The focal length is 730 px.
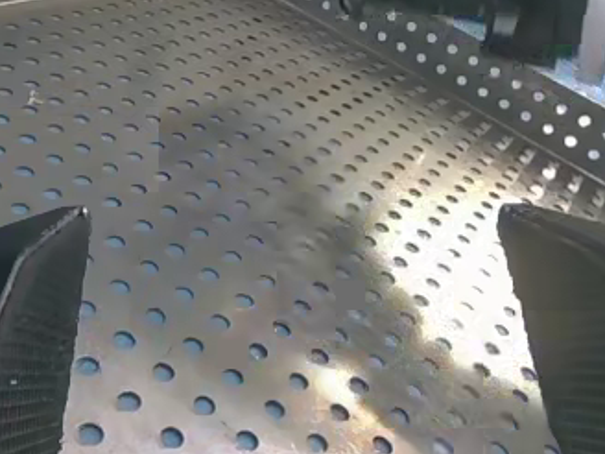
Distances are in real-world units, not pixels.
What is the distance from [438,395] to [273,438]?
2.55 inches

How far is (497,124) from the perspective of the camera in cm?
45.5

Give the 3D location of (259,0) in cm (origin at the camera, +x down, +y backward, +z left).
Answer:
(-15.1, -47.5, 2.9)

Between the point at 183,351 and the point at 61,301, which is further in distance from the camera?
the point at 183,351

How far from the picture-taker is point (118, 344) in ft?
0.680

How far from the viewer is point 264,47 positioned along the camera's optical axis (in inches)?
16.27

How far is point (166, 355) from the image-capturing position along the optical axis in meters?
0.209

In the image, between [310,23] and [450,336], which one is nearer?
[450,336]

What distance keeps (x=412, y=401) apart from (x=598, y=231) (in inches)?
6.16

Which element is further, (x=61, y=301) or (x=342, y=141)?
(x=342, y=141)

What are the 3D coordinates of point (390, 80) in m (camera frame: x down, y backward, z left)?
(-0.090, -0.448, -0.053)

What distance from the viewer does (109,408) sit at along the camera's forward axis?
0.618 ft

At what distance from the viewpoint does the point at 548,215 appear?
101 mm

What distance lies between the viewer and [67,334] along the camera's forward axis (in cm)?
9.1

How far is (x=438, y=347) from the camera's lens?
266mm

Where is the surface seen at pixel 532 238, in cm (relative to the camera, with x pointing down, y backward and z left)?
(0.1, -10.0, -3.0)

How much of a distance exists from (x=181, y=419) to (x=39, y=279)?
12.4 cm

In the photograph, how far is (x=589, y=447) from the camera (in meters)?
0.088

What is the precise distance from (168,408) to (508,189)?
0.820ft

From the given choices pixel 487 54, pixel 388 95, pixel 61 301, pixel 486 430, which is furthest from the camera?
pixel 388 95

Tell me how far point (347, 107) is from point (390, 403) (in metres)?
0.200

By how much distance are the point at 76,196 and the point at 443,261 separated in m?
0.153

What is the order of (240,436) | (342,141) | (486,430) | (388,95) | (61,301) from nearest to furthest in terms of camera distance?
(61,301)
(240,436)
(486,430)
(342,141)
(388,95)
